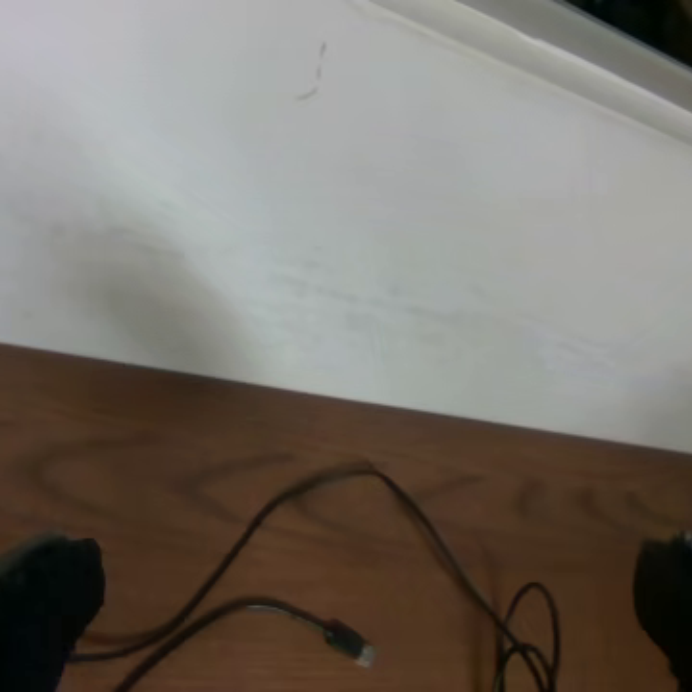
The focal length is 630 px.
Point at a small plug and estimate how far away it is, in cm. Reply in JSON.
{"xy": [341, 635], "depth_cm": 47.8}
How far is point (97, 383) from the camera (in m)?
0.510
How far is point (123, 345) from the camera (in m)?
0.512
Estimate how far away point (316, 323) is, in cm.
51.4
